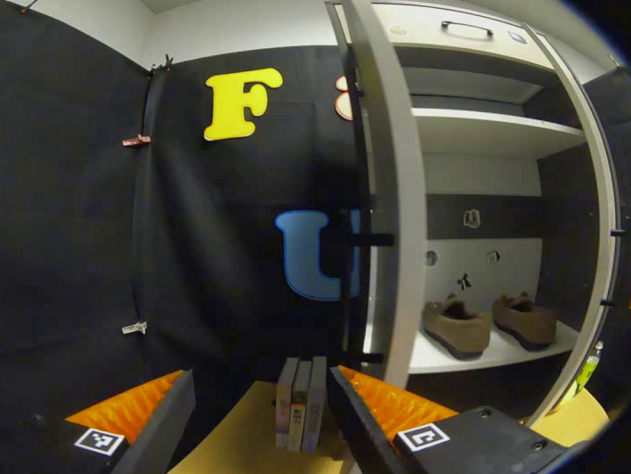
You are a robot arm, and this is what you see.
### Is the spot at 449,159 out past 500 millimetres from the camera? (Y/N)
Y

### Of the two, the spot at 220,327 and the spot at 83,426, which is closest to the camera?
the spot at 83,426

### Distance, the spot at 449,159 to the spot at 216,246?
787 millimetres

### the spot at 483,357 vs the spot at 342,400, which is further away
the spot at 483,357

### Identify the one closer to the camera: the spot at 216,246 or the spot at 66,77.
the spot at 66,77

